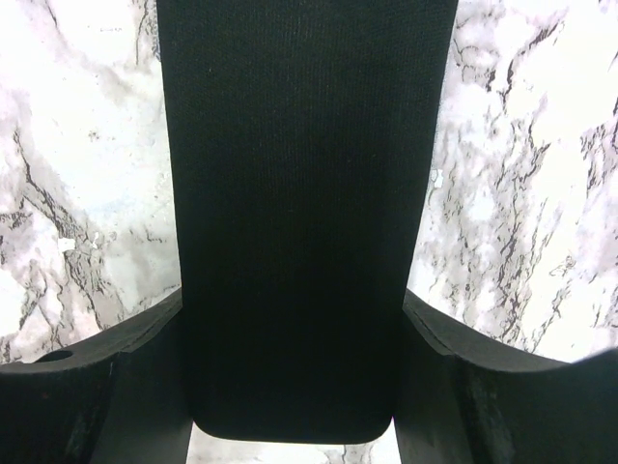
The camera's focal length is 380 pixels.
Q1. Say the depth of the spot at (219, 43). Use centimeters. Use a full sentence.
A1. Along the camera's viewing axis, the spot at (219, 43) is 8.3 cm out.

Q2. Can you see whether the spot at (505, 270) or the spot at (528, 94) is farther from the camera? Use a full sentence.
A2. Of the spot at (505, 270) and the spot at (528, 94), the more remote from the camera is the spot at (505, 270).

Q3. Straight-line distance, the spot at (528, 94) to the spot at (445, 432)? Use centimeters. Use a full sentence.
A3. The distance separating the spot at (528, 94) and the spot at (445, 432) is roughly 11.8 cm.

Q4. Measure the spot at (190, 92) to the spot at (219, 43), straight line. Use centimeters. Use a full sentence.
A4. The vector from the spot at (190, 92) to the spot at (219, 43) has a length of 1.2 cm.

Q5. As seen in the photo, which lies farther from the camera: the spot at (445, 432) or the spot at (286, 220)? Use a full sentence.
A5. When the spot at (445, 432) and the spot at (286, 220) are compared by camera distance, the farther is the spot at (286, 220).

